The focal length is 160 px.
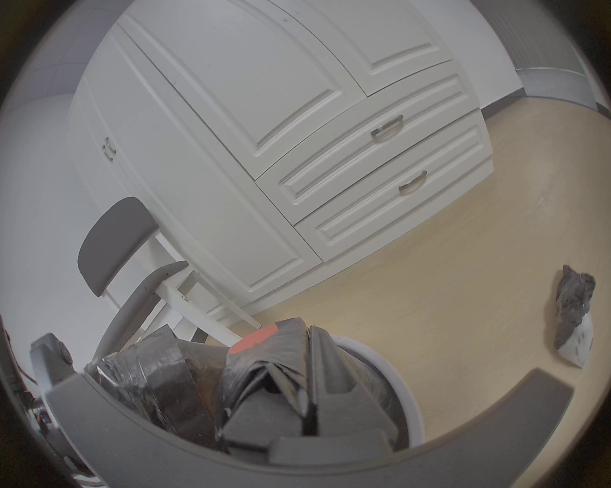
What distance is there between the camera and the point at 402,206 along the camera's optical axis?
0.481 metres

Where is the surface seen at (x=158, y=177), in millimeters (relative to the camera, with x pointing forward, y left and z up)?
(442, 527, 241)

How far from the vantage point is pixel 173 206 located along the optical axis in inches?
19.62

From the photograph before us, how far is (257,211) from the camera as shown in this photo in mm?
508

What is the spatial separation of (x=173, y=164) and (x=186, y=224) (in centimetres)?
22.3

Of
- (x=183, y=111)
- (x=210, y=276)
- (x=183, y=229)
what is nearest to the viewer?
(x=183, y=111)

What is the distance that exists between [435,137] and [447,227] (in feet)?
0.921

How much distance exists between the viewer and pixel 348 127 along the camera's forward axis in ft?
1.234

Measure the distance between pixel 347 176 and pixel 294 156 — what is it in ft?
0.517

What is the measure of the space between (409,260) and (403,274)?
0.171 feet

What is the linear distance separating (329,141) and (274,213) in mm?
269

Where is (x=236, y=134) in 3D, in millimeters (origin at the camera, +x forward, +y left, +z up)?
(394, 195, 310)

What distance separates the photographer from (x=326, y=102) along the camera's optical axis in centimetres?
34.9

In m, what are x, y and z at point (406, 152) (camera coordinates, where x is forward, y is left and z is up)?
(0.397, -0.296, 0.267)

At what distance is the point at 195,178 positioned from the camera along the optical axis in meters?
0.453

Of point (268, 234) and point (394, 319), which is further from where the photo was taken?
point (268, 234)

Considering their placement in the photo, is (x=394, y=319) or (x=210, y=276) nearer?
(x=394, y=319)

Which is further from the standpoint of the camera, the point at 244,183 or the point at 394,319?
the point at 244,183

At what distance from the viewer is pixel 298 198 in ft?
1.582

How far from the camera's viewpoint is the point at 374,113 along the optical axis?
0.350 m

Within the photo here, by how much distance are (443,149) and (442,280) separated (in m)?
0.403

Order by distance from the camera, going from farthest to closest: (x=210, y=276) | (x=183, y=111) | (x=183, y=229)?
(x=210, y=276), (x=183, y=229), (x=183, y=111)

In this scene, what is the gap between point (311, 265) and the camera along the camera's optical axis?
60.9cm
